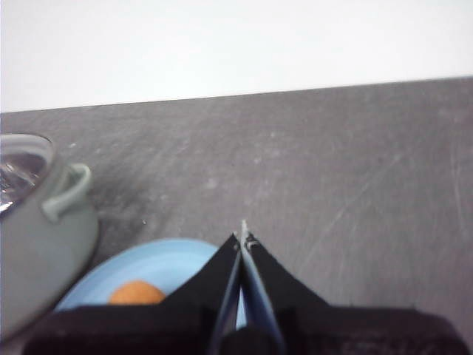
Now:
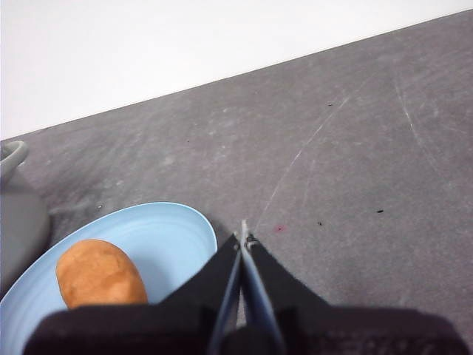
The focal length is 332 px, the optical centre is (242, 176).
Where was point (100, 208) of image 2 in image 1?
[144, 224]
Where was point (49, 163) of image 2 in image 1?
[98, 153]
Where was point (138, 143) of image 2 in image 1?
[184, 153]
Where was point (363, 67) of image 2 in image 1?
[422, 119]
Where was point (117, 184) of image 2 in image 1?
[162, 198]
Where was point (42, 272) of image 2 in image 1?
[90, 288]
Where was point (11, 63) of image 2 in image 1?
[73, 41]
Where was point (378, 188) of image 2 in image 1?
[414, 281]
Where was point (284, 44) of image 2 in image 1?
[344, 70]
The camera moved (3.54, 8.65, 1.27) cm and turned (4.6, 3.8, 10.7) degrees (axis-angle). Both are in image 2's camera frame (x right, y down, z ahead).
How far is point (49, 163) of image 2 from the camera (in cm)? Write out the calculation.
Same point in image 1: (98, 153)
Lens distortion: small
Corrected for the turn = (98, 153) rotated by (-4.6, -3.8, -10.7) degrees = (72, 209)
Shift in y = 209 − 163 = 46 px
Pixels from centre = 209 − 176 = 33 px
Depth = (focal length × move down − pixels from centre × move ahead) / shift = (332 × 8.65 − 33 × 1.27) / 46 = (2871.8 − 41.91) / 46 = 2829.89 / 46 = 61.5 cm
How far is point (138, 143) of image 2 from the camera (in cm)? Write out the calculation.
Same point in image 1: (184, 153)
Lens distortion: small
Corrected for the turn = (184, 153) rotated by (-4.6, -3.8, -10.7) degrees = (160, 193)
Shift in y = 193 − 143 = 50 px
Pixels from centre = 193 − 176 = 17 px
Depth = (focal length × move down − pixels from centre × move ahead) / shift = (332 × 8.65 − 17 × 1.27) / 50 = (2871.8 − 21.59) / 50 = 2850.21 / 50 = 57.0 cm
